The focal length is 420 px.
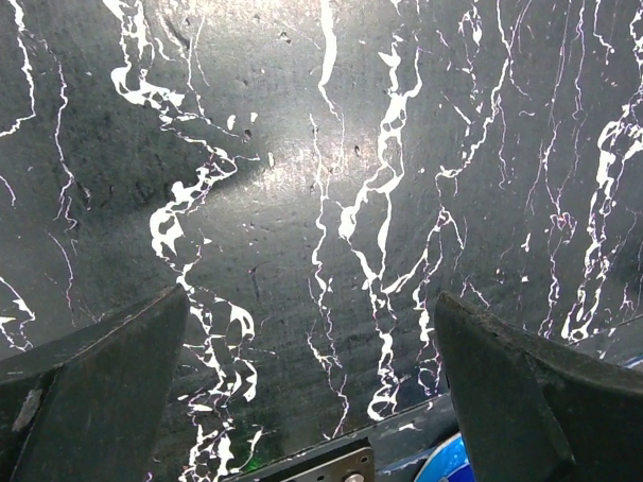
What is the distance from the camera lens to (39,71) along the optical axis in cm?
17.1

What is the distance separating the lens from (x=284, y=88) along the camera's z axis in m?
0.211

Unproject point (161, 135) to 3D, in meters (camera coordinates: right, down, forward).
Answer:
(-0.077, -0.051, 0.198)

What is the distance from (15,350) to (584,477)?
0.249 m

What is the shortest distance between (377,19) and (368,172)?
0.081m

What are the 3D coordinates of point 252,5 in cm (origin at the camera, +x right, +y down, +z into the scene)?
(-3.2, -10.8, 19.1)

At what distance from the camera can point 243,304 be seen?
25.1 centimetres

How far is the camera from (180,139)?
202 mm

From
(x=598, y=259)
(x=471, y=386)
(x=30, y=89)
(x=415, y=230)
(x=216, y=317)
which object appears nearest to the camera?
(x=471, y=386)

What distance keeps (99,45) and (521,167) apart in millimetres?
264

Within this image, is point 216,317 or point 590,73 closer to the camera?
point 216,317

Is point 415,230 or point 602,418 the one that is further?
point 415,230

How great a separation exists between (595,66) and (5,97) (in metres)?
0.341

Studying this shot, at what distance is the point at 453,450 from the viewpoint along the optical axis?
0.373 meters

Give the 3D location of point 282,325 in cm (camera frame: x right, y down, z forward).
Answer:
(-2.5, 5.5, 26.9)

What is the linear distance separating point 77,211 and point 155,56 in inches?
3.21

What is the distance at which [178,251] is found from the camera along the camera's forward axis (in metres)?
0.223

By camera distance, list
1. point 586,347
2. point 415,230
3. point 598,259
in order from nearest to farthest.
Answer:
point 415,230, point 598,259, point 586,347

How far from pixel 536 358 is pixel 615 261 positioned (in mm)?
371

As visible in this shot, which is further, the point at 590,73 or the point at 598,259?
the point at 598,259

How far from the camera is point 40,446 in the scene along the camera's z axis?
0.070 m

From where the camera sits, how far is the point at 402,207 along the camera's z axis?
0.267 m

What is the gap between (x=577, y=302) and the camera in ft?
1.257
